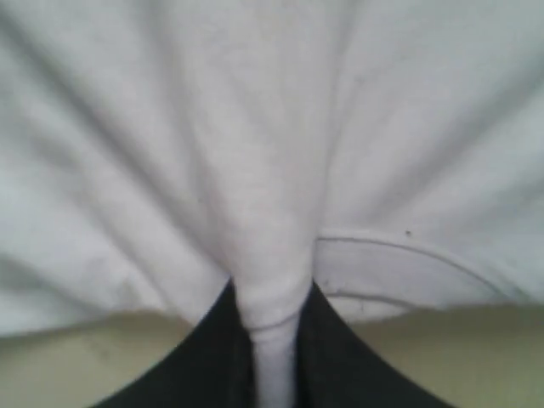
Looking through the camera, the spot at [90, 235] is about 6 inches away.
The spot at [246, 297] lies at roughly 4 inches from the camera.
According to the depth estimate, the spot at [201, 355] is 3 inches from the camera.
